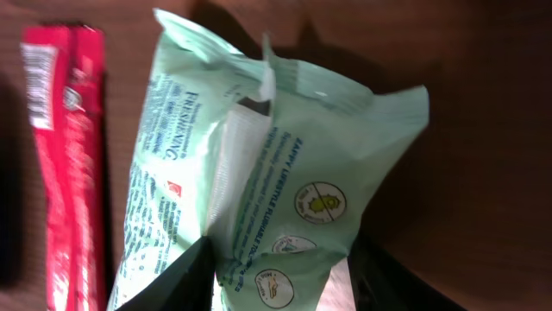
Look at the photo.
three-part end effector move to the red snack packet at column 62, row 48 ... Left by 0.083 metres, up by 0.064 metres, forward by 0.044 metres
